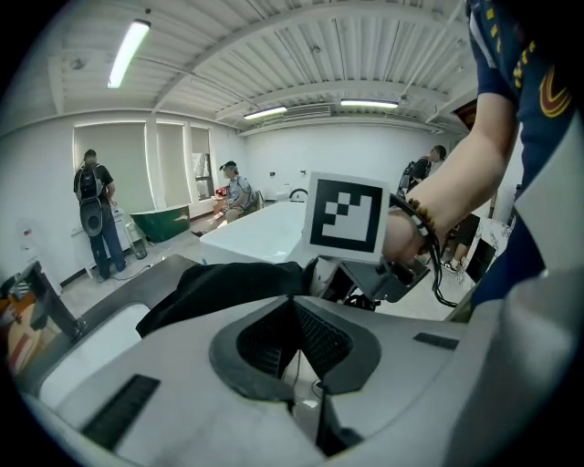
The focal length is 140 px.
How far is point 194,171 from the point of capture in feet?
10.82

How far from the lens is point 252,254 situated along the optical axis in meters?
0.76

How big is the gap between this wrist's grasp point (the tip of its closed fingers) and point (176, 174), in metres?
4.14

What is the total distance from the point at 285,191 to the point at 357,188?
4.73m

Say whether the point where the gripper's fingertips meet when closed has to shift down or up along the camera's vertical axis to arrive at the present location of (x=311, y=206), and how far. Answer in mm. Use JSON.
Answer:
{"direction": "up", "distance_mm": 72}

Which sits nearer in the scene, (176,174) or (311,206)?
(311,206)

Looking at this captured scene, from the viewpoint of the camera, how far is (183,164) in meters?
2.87

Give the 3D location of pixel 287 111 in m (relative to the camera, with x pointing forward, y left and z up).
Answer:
(3.056, 0.040, 3.252)

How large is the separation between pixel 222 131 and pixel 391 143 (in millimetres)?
5262

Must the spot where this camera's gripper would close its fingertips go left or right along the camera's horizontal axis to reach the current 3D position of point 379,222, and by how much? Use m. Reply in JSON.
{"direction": "right", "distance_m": 0.059}

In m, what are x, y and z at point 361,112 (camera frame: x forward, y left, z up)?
(3.088, -2.173, 3.564)

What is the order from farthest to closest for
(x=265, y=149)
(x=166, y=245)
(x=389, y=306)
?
(x=265, y=149) → (x=166, y=245) → (x=389, y=306)

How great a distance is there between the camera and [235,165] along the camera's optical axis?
2093 mm

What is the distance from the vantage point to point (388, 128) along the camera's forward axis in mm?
2956

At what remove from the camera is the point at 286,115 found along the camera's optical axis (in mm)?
3108

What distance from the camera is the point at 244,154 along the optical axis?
15.554 feet

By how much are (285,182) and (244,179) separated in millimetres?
2744

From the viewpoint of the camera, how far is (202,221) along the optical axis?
3299mm

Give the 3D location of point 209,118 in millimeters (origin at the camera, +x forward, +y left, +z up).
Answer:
(2820, 2187, 3100)

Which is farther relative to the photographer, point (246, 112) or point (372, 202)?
point (246, 112)

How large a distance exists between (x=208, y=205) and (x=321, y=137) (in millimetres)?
4071

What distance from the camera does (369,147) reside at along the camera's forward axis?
3.39 m

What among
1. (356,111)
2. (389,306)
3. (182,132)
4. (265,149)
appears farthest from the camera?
(265,149)

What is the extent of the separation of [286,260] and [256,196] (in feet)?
6.78

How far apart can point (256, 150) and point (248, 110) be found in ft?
5.11

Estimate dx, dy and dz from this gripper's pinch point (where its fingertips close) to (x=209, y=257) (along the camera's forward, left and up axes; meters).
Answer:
(0.848, 0.618, -0.151)
